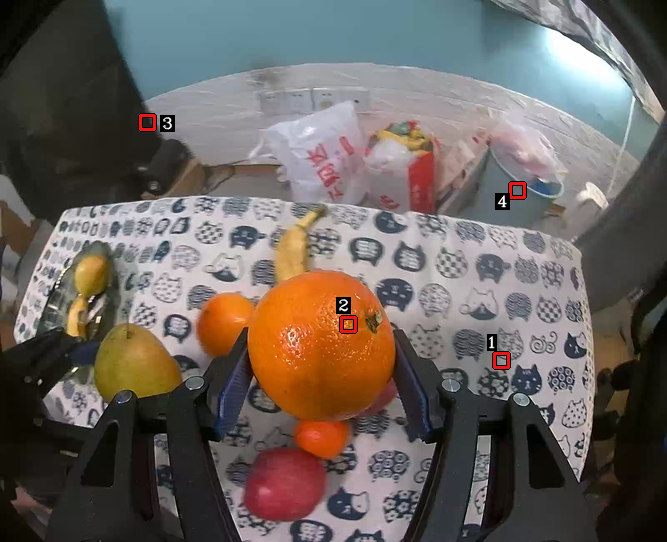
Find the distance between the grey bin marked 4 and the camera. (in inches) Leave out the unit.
18.1
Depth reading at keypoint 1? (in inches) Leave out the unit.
8.4
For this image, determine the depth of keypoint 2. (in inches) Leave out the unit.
3.3
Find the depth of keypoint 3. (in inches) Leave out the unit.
28.2
